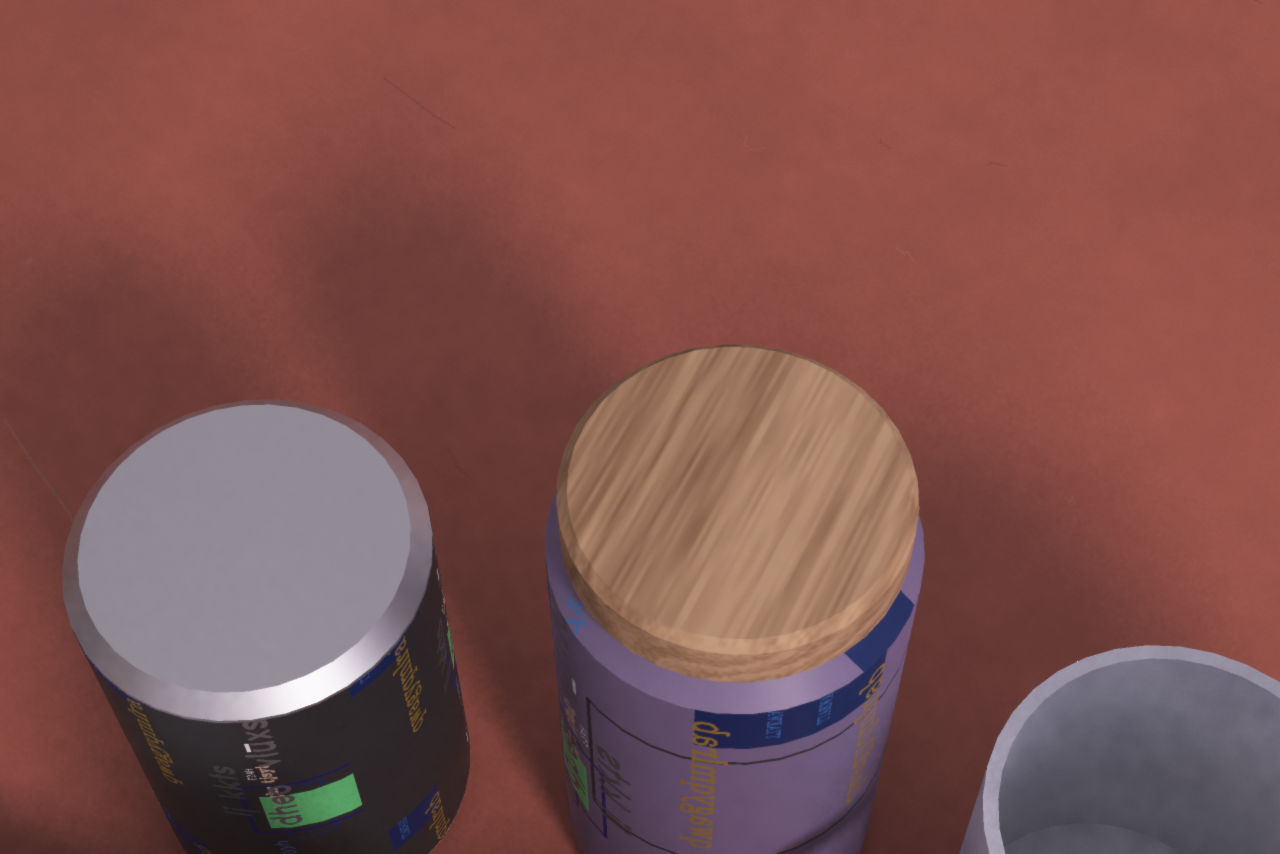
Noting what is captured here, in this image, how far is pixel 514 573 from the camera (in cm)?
53.8

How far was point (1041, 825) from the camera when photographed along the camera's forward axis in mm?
492

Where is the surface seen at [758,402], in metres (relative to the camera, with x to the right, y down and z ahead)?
(0.022, -0.005, 0.392)

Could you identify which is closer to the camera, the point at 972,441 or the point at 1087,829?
the point at 1087,829

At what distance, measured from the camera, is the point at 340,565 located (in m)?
0.414

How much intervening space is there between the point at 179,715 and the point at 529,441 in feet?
0.581

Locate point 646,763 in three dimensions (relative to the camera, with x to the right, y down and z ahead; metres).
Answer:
(0.001, 0.066, 0.408)

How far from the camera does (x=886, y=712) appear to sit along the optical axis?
1.381ft

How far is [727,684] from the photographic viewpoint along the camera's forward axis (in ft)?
1.241

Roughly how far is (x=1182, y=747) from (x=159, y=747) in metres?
0.217

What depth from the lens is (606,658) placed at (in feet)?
1.262

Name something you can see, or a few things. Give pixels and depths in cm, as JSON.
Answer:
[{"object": "jar", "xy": [730, 605], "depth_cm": 36.9}]

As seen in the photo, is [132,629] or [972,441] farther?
[972,441]

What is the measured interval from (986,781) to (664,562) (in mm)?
85

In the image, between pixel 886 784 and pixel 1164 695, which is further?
pixel 886 784

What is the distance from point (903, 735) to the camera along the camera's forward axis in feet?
1.681

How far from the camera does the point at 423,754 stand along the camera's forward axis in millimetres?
454

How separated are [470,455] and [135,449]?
0.141 metres
